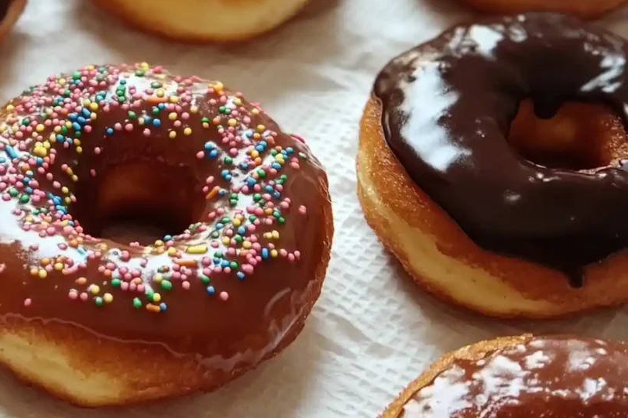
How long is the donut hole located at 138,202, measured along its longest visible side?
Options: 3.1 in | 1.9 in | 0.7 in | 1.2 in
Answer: 1.2 in
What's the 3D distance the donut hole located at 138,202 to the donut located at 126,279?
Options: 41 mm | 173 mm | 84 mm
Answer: 41 mm
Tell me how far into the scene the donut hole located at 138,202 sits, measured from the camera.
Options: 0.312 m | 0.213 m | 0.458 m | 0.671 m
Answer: 0.312 m
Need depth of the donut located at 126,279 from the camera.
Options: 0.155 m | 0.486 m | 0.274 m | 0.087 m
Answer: 0.274 m
